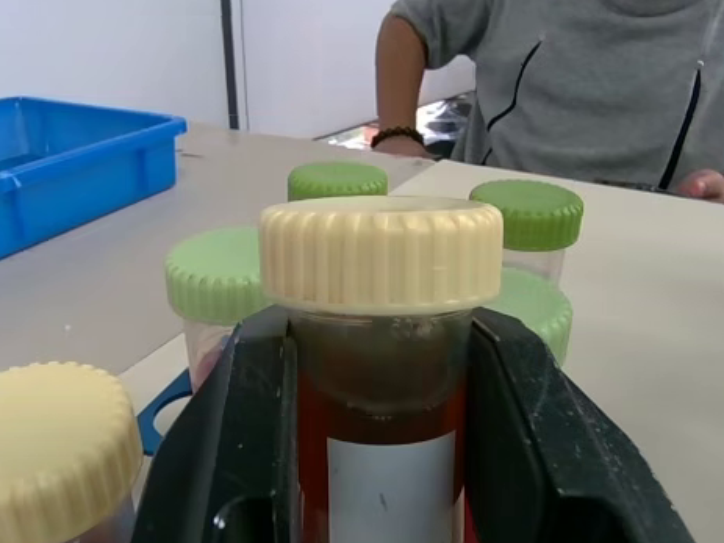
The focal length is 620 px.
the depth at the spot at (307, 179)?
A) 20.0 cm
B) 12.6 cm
A
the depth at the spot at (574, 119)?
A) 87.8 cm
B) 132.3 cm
A
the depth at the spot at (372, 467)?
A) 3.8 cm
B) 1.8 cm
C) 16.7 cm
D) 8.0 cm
D
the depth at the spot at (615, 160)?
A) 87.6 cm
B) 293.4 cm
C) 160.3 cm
A
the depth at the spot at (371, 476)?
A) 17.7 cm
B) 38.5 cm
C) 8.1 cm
C
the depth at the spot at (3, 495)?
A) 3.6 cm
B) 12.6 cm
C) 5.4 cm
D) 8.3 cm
D
